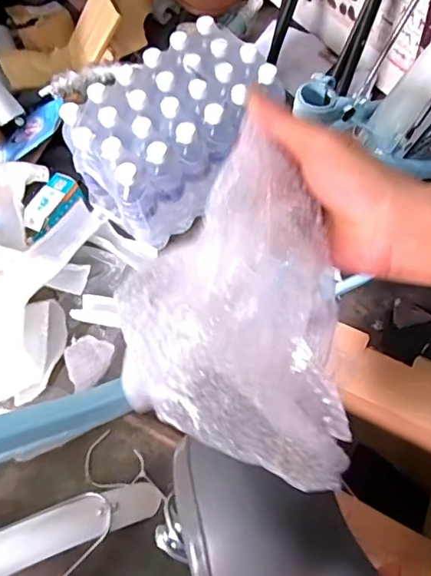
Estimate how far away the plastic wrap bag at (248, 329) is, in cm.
31.7
